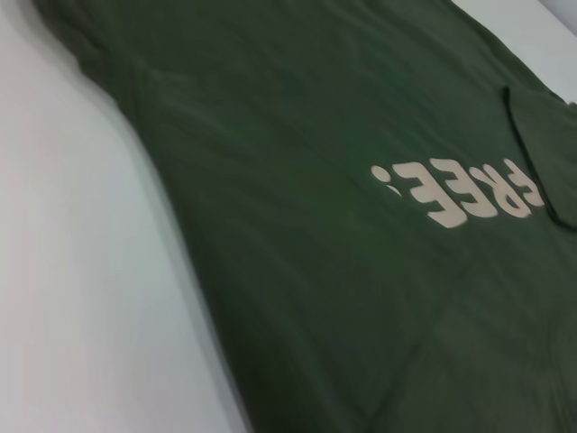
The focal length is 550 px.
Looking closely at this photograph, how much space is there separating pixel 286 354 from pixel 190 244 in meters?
0.06

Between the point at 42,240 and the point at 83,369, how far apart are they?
0.177 ft

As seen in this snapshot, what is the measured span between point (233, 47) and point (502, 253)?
216mm

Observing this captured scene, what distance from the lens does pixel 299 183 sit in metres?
0.30

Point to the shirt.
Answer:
(316,180)

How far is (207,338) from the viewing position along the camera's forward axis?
0.699 ft

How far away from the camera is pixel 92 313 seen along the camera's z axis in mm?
198

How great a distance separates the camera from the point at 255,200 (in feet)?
0.88

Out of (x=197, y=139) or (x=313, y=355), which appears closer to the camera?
(x=313, y=355)

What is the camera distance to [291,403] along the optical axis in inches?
8.22

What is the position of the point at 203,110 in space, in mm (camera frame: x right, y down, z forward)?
(-43, -59, 298)

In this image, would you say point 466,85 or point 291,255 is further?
point 466,85

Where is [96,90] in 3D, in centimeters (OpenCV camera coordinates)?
(-9.3, -6.4, 27.5)

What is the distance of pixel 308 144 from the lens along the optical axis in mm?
325

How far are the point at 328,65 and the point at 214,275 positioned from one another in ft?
0.76

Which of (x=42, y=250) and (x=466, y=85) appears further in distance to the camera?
(x=466, y=85)

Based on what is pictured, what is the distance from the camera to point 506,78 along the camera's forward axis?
0.56 metres

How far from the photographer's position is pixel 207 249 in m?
0.24
